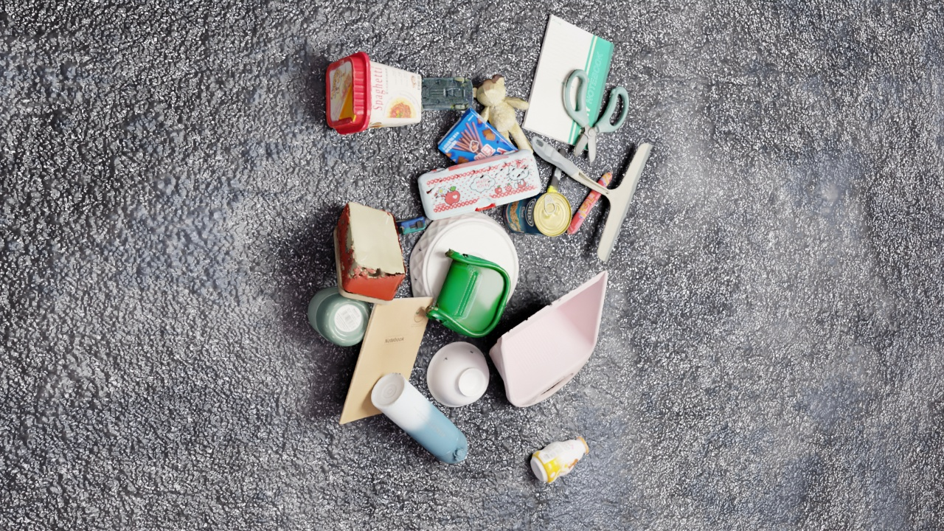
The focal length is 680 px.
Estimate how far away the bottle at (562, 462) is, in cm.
127.7
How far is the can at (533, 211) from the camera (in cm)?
118.3
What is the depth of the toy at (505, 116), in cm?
117.5
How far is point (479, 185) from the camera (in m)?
1.11
